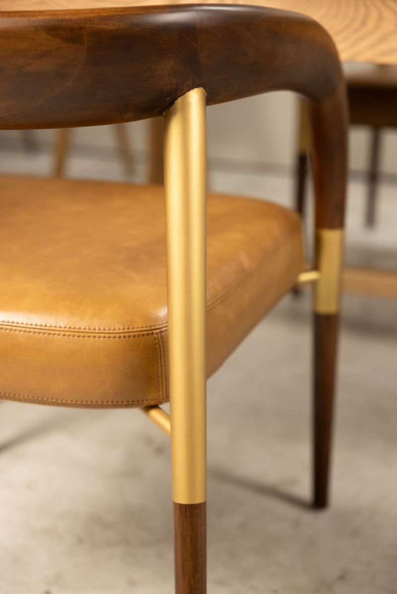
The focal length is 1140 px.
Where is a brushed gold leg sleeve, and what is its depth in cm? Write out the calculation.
Position in the image: (188, 290)
Edge pixels: (185, 94), (188, 501)
Apparent span = √((188 - 185)² + (501 - 94)²) = 407 px
Actual span ≈ 34.0 cm
Depth = focal length × actual span / apparent span = 1140 × 34.0 / 407 = 95.2 cm
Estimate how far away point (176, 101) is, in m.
0.913
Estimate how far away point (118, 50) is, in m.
0.859
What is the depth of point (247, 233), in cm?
119.1
